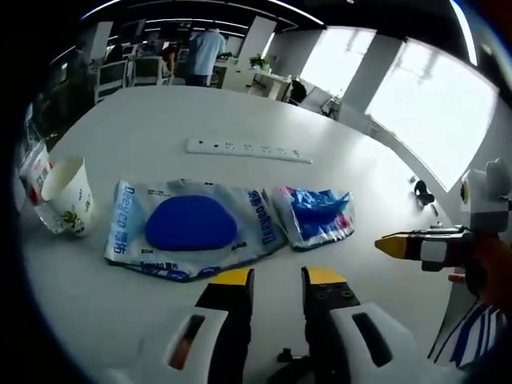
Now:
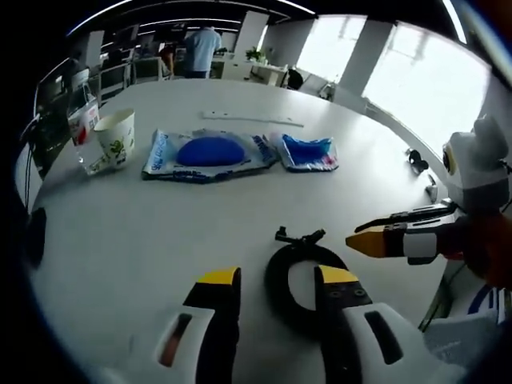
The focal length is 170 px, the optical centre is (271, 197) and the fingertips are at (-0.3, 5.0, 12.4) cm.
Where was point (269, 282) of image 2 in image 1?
out of view
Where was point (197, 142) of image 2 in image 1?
[173, 205]
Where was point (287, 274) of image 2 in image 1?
out of view
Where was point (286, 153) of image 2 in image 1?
[292, 220]
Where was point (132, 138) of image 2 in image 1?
[87, 201]
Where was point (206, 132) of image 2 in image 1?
[186, 185]
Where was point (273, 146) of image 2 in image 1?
[275, 208]
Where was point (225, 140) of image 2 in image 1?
[211, 201]
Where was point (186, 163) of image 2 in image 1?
[157, 245]
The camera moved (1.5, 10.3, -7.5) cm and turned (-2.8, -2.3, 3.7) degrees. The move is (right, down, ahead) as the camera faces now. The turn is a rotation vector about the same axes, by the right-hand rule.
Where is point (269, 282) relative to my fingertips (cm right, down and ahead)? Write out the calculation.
Match in image 1: out of view, so can't triangulate
Estimated depth ≈ 15.6 cm
Right of the camera ≈ -0.2 cm
Down from the camera ≈ 8.7 cm
Offset = (right, down, depth) − fingertips = (-0.2, 8.7, 15.6) − (-0.3, 5.0, 12.4) = (0.1, 3.7, 3.2) cm
Would the fingertips close on that exact spot? no
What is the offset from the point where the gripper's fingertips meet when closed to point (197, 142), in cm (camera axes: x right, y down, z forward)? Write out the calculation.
Match in image 1: (173, 205)
Lens distortion: too large to triangulate
Estimated depth ≈ 26.1 cm
Right of the camera ≈ -12.8 cm
Down from the camera ≈ -9.3 cm
Offset = (right, down, depth) − fingertips = (-12.8, -9.3, 26.1) − (-0.3, 5.0, 12.4) = (-12.5, -14.3, 13.7) cm
Would the fingertips close on that exact spot? no
